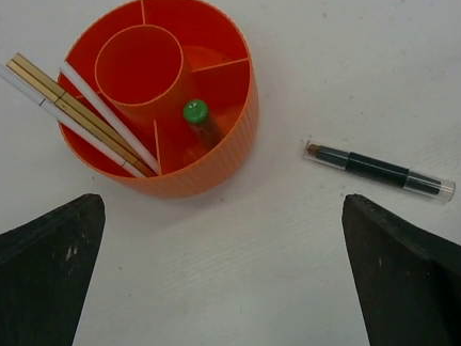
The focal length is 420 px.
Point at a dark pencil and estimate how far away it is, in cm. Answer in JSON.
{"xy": [379, 171], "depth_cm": 33.8}
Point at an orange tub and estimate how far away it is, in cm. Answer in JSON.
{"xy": [213, 168], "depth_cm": 29.1}
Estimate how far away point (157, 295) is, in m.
0.347
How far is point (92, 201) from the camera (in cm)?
13.9
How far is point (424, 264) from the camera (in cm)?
8.6
